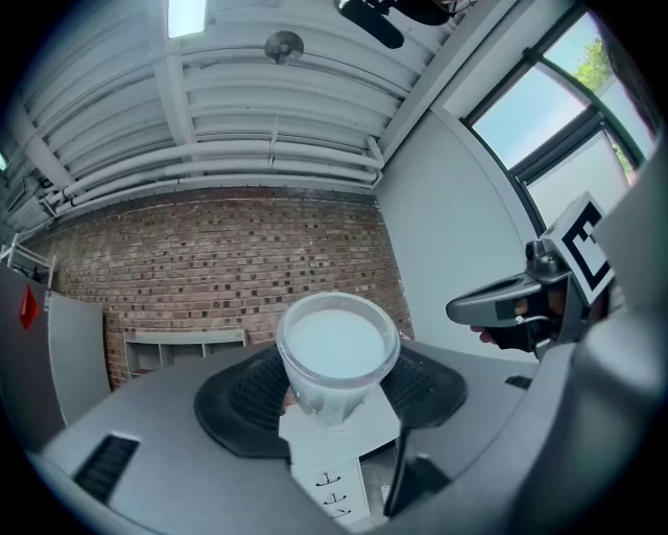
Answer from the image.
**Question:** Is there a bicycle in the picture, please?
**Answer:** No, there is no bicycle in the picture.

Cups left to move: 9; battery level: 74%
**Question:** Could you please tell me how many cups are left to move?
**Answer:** There are 9 cups left to move.

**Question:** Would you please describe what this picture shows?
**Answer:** A fisheye view shows a gripper with black fingers around a translucent cup in a room with a brick wall, a white ceiling with pipes, a window, and a second hand-held gripper on the right.

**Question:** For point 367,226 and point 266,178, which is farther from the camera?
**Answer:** point 367,226

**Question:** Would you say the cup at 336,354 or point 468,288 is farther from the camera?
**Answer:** point 468,288

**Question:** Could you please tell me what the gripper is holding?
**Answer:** A translucent plastic cup

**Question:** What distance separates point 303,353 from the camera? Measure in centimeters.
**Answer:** about 6.3 centimeters

